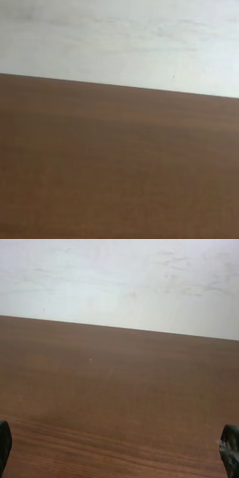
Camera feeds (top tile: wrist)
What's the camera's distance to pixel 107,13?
roughly 56 cm

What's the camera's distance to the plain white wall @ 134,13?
roughly 56 cm

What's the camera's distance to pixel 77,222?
roughly 31 cm

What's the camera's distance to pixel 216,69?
roughly 62 cm

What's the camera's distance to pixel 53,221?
roughly 30 cm

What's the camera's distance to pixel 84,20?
roughly 57 cm

